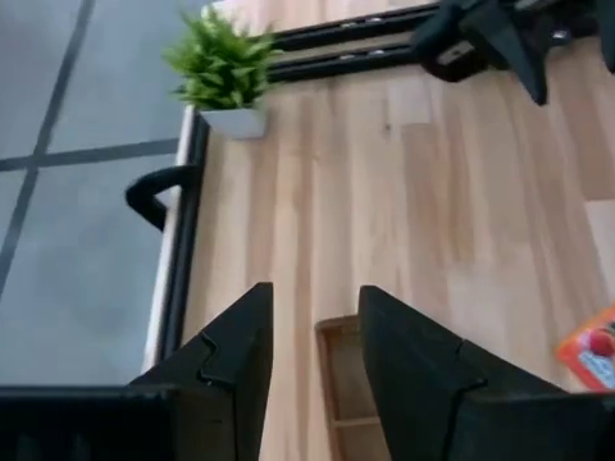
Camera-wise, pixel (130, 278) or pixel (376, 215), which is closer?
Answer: pixel (376, 215)
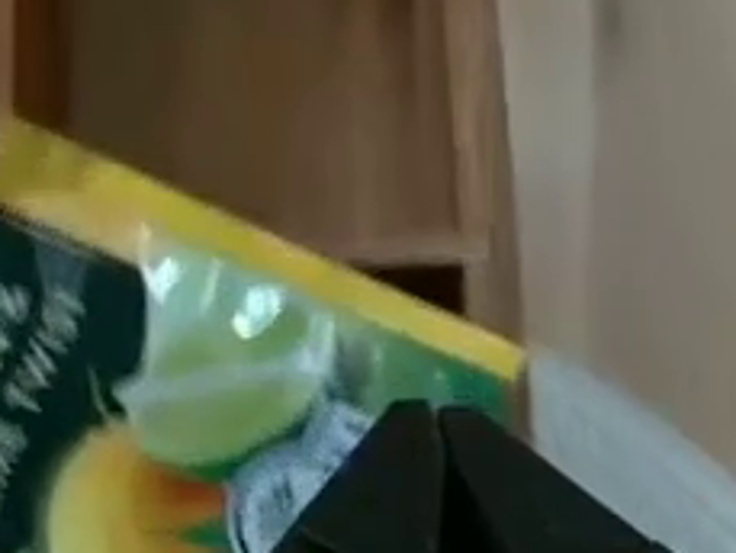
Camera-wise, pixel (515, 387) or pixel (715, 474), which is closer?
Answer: pixel (515, 387)
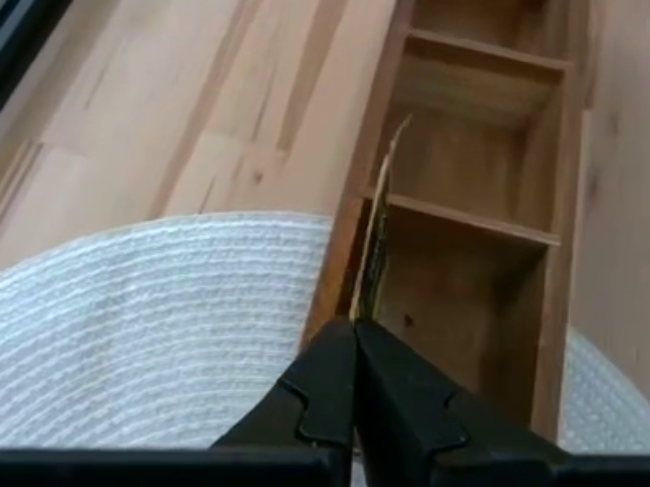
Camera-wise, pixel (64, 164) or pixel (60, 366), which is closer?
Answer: pixel (60, 366)
